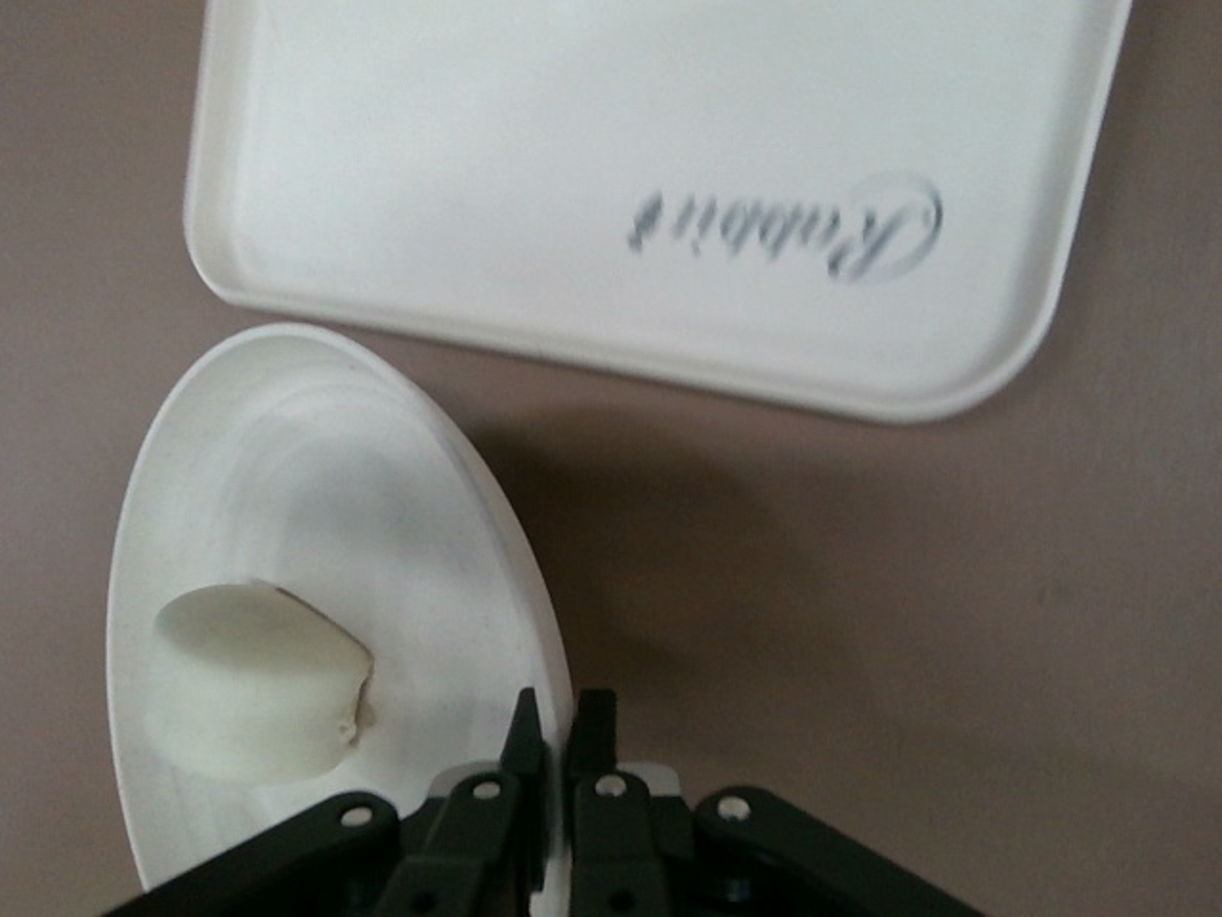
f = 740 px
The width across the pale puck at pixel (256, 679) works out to 54mm.
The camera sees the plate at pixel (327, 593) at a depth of 211mm.
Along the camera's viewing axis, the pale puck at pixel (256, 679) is 192mm out.
